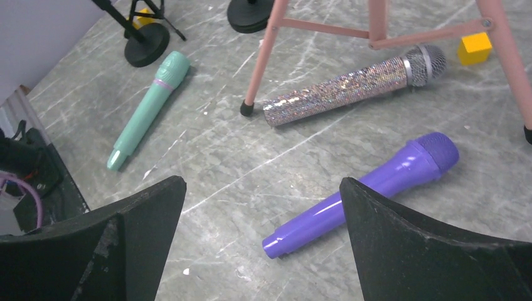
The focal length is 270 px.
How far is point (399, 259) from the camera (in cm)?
8.2
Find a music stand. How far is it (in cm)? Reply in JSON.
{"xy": [492, 23], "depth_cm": 21.8}
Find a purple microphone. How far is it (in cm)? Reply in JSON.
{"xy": [427, 157], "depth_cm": 27.3}
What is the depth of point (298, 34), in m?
0.456
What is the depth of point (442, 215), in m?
0.289
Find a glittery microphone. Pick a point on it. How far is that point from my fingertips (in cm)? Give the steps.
Where the fingertips would meet: pixel (260, 183), depth ≈ 14.9 cm
Glittery microphone: pixel (413, 69), depth ≈ 31.9 cm
Forward = object depth - fingertip depth = 31.9 - 14.9 = 17.0 cm
Right of the fingertips ≈ 17.4 cm
Down from the fingertips ≈ -11.3 cm
Straight-line distance = √(forward² + right² + down²) = √(17.0² + 17.4² + (-11.3)²) = 26.8 cm
